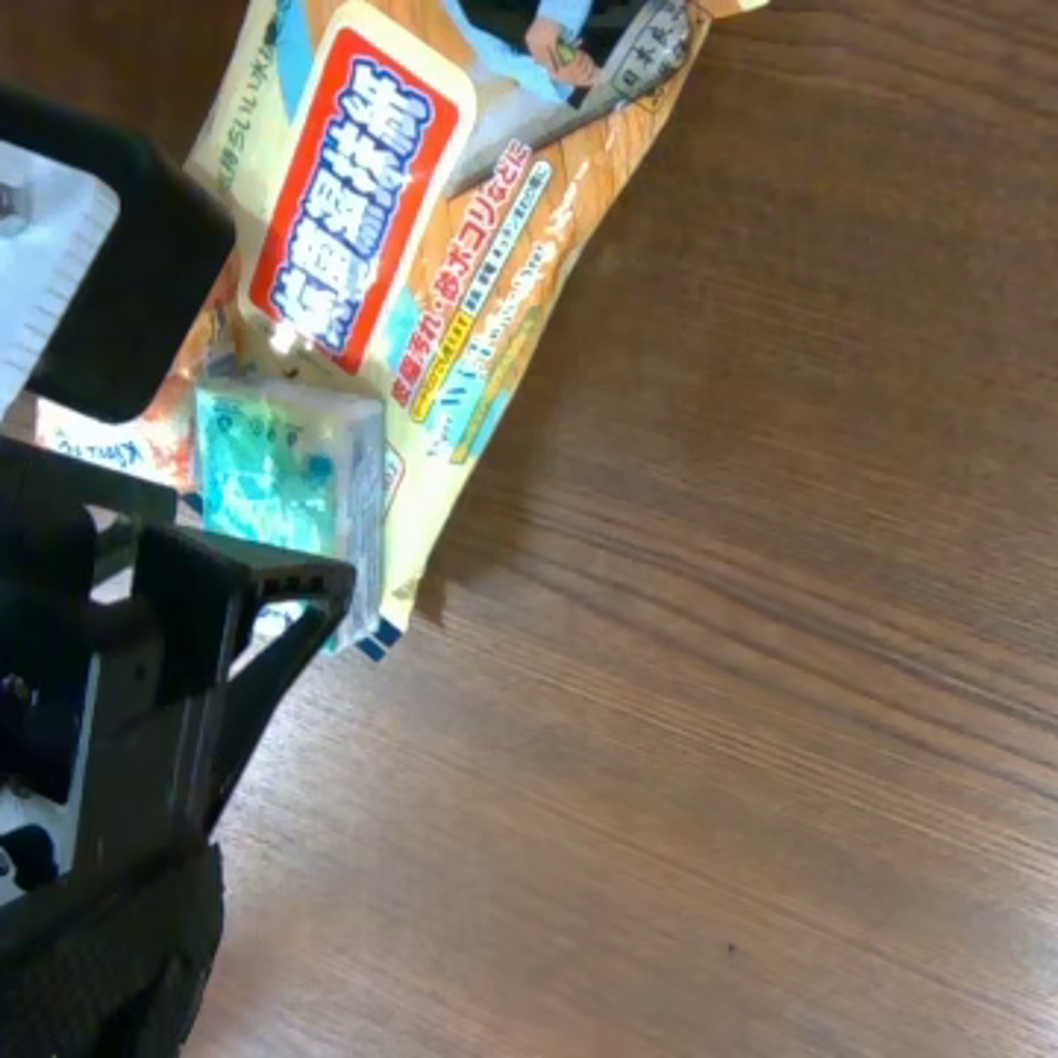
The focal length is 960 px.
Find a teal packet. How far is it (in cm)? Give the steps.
Location: (292, 439)
Edge pixels: (204, 515), (380, 515)
Size in the image = 380 - 204 = 176 px
Actual size: about 4.9 cm
Distance = focal length * actual size / size in the image = 960 * 4.9 / 176 = 26.7 cm
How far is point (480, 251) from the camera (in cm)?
24.6
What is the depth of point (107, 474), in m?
0.218
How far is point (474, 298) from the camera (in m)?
0.251
